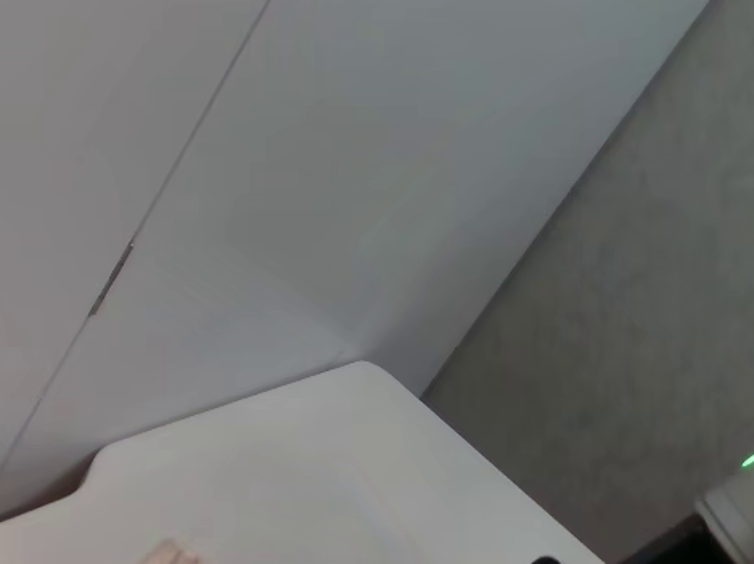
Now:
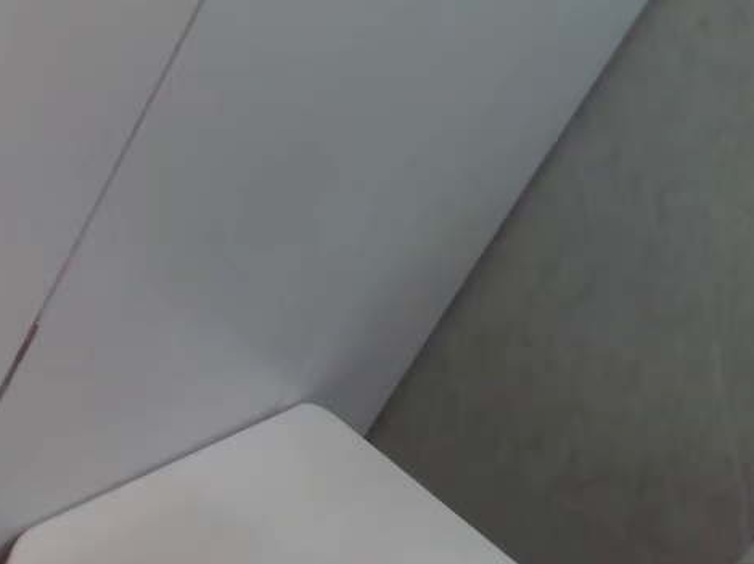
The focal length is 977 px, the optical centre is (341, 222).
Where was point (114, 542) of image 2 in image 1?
[184, 464]
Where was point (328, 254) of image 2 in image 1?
[393, 213]
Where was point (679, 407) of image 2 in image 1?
[729, 390]
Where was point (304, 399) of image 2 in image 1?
[361, 357]
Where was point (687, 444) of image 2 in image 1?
[735, 427]
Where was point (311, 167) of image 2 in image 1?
[383, 125]
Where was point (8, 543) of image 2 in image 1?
[91, 455]
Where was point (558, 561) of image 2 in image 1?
[600, 535]
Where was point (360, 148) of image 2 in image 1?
[430, 110]
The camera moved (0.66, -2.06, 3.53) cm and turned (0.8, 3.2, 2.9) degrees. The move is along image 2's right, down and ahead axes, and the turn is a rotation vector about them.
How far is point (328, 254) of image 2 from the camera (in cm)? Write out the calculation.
Match in image 1: (393, 213)
Lens distortion: small
Corrected for the turn = (393, 213) rotated by (-0.8, -3.2, -2.9) degrees = (338, 225)
Parallax in y = 225 - 254 = -29 px
Pixels from centre = 225 - 222 = 3 px
Depth = (focal length * move down - pixels from centre * move ahead) / parallax = (977 * (-2.06) - 3 * 3.53) / (-29) = (-2012.62 - 10.59) / (-29) = -2023.21 / (-29) = 69.8 cm
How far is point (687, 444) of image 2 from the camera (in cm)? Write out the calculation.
Match in image 1: (735, 427)
Lens distortion: small
Corrected for the turn = (735, 427) rotated by (-0.8, -3.2, -2.9) degrees = (684, 418)
Parallax in y = 418 - 444 = -26 px
Pixels from centre = 418 - 222 = 196 px
Depth = (focal length * move down - pixels from centre * move ahead) / parallax = (977 * (-2.06) - 196 * 3.53) / (-26) = (-2012.62 - 691.88) / (-26) = -2704.5 / (-26) = 104.0 cm
